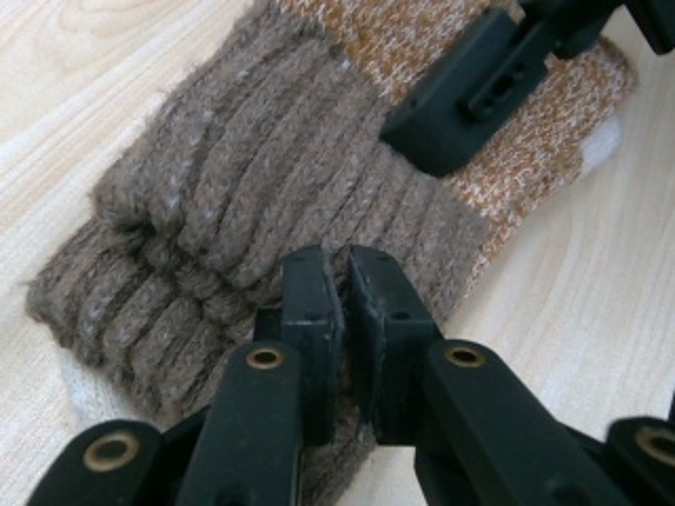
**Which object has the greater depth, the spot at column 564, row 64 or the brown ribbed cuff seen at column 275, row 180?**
the spot at column 564, row 64

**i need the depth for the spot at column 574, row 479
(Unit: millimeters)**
around 49 mm

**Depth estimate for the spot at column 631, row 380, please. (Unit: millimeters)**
around 163 mm

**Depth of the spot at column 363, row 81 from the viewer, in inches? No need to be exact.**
around 5 in

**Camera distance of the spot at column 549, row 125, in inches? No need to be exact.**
around 6 in

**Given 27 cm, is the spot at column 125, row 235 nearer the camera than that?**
yes

